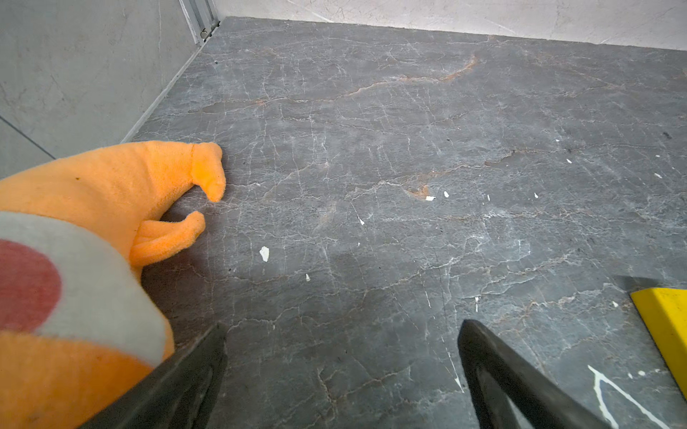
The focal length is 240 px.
1. How far must the fingertips go to be at the orange plush toy near [87, 333]? No need to be exact.
About 89 millimetres
